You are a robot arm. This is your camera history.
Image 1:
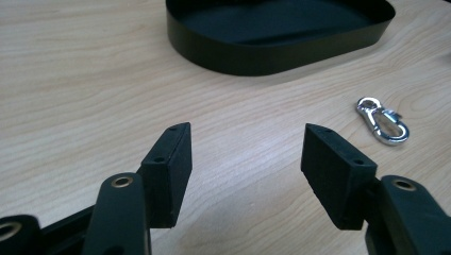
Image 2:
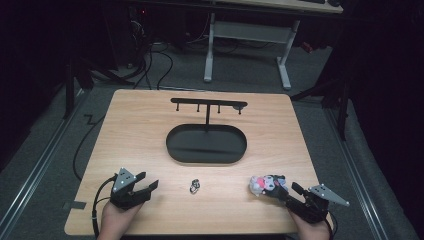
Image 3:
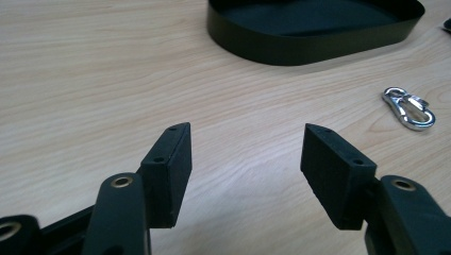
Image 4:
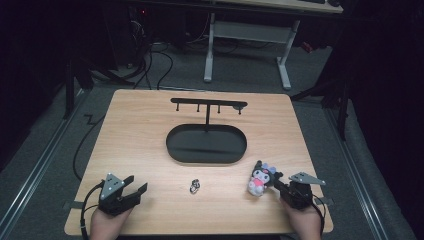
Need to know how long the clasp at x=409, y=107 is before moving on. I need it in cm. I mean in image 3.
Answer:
4.7 centimeters.
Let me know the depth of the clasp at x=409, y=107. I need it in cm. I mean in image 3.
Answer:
19.7 centimeters.
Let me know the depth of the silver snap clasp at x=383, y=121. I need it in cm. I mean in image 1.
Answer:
19.0 centimeters.
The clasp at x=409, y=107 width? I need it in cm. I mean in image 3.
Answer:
2.4 centimeters.
